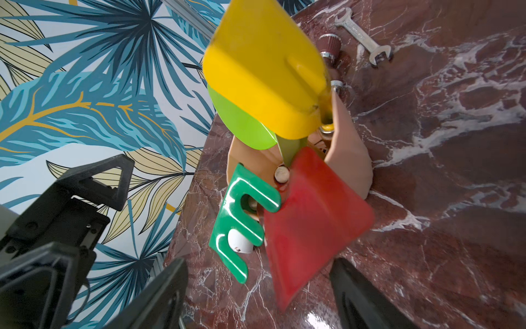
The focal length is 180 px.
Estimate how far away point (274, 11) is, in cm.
10.1
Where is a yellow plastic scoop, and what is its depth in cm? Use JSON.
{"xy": [263, 66], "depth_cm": 10.1}
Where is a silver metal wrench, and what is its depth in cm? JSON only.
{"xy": [344, 22], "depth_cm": 31.0}
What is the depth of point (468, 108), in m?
0.17
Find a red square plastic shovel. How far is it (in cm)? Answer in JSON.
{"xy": [322, 217], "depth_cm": 9.0}
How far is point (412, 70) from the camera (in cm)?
21.6
